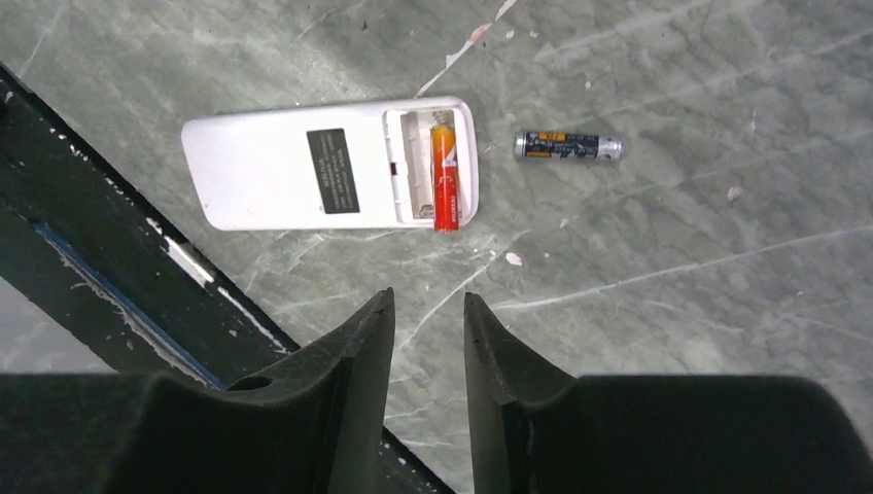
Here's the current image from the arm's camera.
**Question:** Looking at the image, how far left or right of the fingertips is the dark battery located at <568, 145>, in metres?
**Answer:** Right: 0.055 metres

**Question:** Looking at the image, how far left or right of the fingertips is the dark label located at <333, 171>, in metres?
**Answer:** Left: 0.042 metres

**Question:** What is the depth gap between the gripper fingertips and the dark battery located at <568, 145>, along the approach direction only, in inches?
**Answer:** 2.5 inches

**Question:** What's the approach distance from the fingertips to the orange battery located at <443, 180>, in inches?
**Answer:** 2.1 inches

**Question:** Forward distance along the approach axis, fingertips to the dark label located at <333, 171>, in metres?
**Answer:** 0.065 metres

